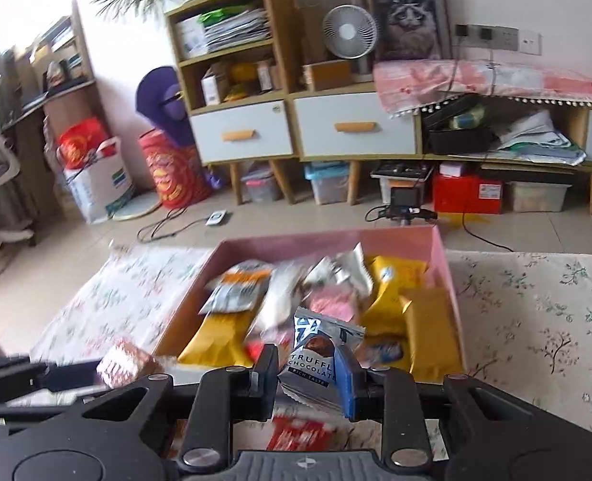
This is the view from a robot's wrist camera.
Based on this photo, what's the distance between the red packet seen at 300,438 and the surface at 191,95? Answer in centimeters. 123.1 cm
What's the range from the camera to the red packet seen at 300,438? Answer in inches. 8.3 in
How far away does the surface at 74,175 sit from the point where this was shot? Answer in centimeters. 145.6 cm
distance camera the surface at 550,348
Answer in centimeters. 24.9 cm
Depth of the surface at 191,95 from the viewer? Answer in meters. 1.178 m
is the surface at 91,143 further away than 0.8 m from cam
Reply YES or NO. YES
